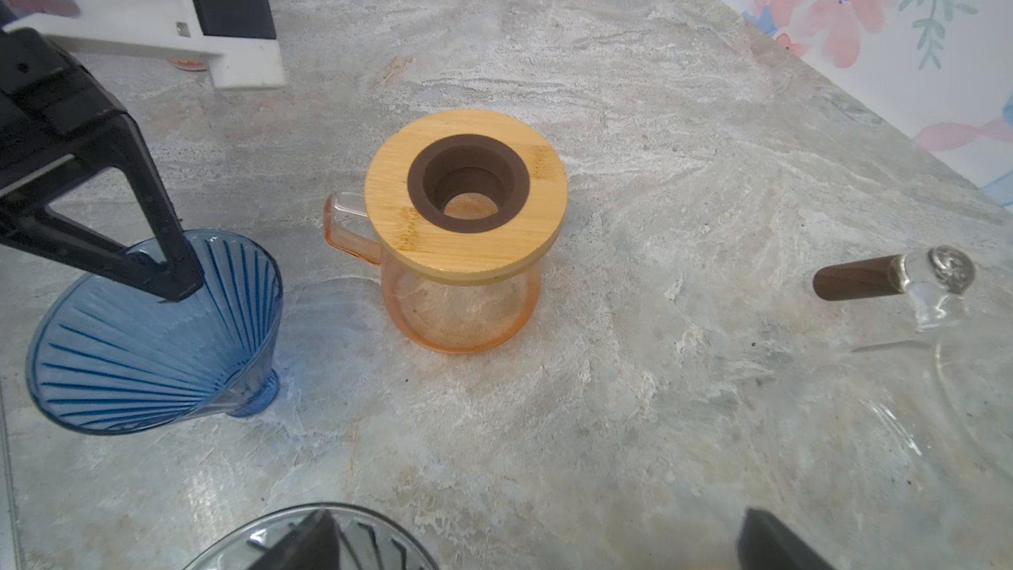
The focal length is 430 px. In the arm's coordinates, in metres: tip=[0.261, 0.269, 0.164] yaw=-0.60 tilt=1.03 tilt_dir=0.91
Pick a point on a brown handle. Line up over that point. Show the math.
Brown handle: at (866, 278)
Where the gripper would land: (505, 557)
Error right in the image ≈ 0.198 m
Error up in the image ≈ 0.126 m
Image right, in the arm's axes = (cos(yaw), sin(yaw)) = (cos(-0.60), sin(-0.60)) = (0.825, -0.565)
Image up, in the arm's axes = (-sin(yaw), cos(yaw)) = (0.565, 0.825)
Move = error right · image right + error up · image up = 0.198 · (0.825, -0.565) + 0.126 · (0.565, 0.825) = (0.235, -0.008) m
New position = tip + move = (0.261, 0.269) + (0.235, -0.008) = (0.496, 0.261) m
Distance to move = √(0.235² + (-0.008)²) = 0.235 m
Lined up before moving (within 0.02 m)? 0.235 ≥ 0.02, so no
